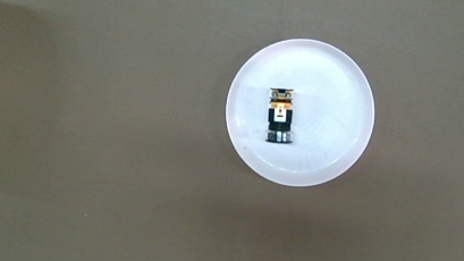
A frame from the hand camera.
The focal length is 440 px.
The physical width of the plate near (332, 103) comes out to 18 centimeters.
